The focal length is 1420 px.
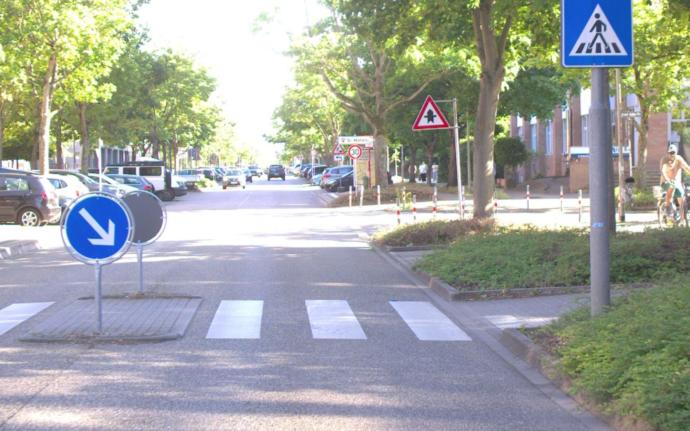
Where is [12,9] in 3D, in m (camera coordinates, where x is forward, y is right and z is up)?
(47.58, -11.10, 6.82)

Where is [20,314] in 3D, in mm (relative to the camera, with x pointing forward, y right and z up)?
(15642, -3547, -1081)

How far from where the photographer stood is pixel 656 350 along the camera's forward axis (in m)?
8.73

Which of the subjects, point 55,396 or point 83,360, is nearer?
point 55,396

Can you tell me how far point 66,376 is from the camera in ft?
35.6

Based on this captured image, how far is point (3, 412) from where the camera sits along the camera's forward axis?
912 centimetres

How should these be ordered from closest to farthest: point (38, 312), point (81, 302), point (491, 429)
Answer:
point (491, 429) → point (38, 312) → point (81, 302)

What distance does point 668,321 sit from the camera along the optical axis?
9.58m

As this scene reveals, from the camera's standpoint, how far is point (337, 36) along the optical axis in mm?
61713

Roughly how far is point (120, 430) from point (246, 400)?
4.52 ft

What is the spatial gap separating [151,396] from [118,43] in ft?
130

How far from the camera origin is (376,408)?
31.0 ft

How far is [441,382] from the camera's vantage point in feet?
35.3

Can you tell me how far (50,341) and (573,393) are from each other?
4981 millimetres

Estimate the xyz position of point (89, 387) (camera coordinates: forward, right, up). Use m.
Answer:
(10.16, -1.81, -1.22)

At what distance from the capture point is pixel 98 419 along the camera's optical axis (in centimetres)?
886

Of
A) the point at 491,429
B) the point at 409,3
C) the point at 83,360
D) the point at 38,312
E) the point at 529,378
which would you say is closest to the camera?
the point at 491,429

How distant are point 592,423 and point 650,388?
0.73m

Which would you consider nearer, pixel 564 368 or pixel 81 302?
pixel 564 368

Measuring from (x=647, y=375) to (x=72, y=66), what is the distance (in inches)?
1704

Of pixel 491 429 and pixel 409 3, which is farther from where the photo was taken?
pixel 409 3

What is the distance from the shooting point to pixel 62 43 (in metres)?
48.5

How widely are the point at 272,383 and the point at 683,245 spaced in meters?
9.35
